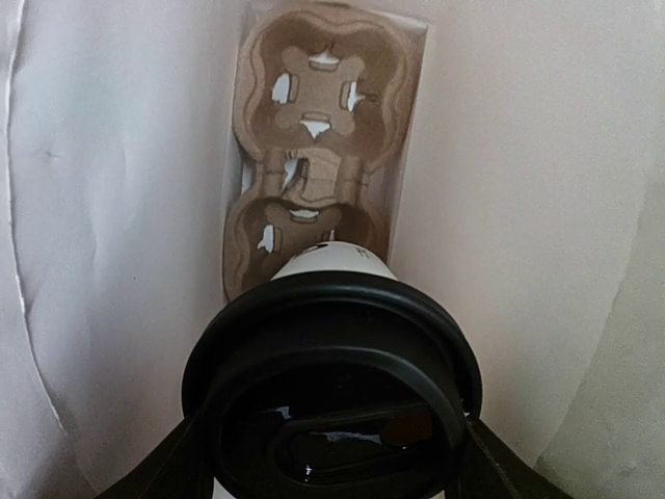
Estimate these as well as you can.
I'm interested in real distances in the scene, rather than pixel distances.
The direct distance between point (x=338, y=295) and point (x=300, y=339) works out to 15 millimeters.
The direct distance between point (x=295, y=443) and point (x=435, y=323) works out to 46 millimeters.
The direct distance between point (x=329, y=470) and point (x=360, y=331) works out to 37 millimeters.
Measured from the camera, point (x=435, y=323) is 87 millimeters away.
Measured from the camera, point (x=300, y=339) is 75 millimeters away.
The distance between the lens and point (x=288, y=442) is 78 millimeters.
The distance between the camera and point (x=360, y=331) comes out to 77 millimeters.
